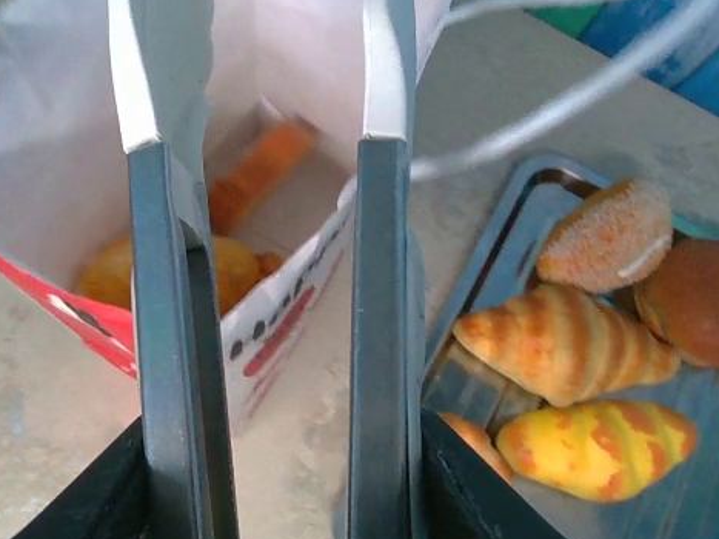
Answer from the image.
Moving from the yellow-orange pastry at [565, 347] to the round bun at [705, 297], does the horizontal pixel coordinate increase?
Answer: yes
If the image is covered over from the bottom upward, is the yellow-orange pastry hidden before the sugared bun at [610, 244]?
Answer: yes
After a pan to centre the round bun at [705, 297] that stops halfway, on which side of centre does the round bun at [705, 297] remain, right or left?
Answer: right
